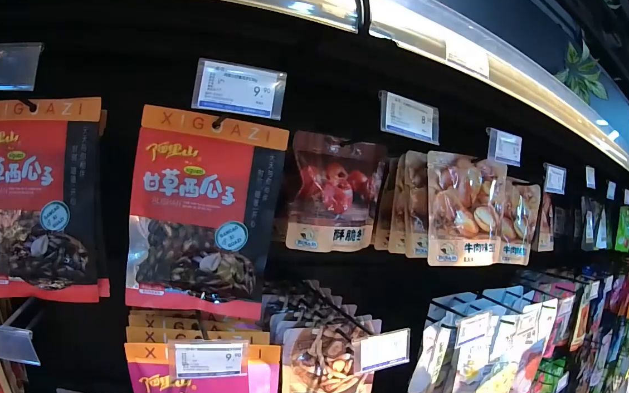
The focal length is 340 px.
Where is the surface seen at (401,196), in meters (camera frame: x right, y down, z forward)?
(0.134, 0.000, 0.519)

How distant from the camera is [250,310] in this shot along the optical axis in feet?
1.34

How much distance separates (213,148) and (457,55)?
282 millimetres

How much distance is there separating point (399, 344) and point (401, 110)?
267mm

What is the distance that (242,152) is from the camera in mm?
391

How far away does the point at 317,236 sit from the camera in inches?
17.70

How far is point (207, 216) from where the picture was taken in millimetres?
375

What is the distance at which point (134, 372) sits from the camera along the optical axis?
324mm

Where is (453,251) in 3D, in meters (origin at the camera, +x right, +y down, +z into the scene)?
(0.191, 0.075, 0.440)

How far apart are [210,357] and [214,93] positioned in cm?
24.0

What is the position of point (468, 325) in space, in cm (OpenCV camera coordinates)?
(21.6, 18.3, 42.5)

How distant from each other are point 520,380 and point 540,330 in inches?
5.21

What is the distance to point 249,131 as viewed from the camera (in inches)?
15.38

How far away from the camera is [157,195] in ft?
1.18

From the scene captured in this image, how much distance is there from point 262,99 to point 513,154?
0.36 metres

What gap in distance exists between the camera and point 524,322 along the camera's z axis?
495 mm

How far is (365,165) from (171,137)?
0.27 metres

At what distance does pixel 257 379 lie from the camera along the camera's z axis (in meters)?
0.37

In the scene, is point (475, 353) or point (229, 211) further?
point (475, 353)
